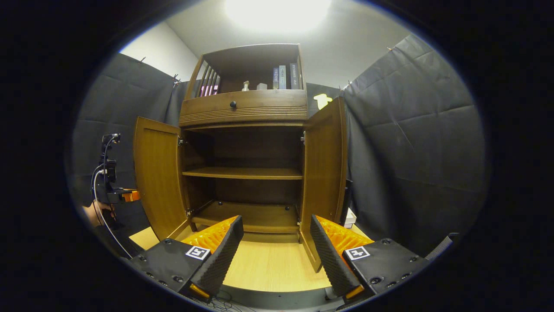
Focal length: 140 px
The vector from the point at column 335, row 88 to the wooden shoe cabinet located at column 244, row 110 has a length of 141.2cm.
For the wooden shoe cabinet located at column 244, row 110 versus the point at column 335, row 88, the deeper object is the point at column 335, row 88.
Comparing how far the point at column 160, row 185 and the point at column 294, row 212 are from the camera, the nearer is the point at column 160, row 185.
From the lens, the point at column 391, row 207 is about 65.5cm away.
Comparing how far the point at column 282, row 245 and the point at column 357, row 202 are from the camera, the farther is the point at column 357, row 202.
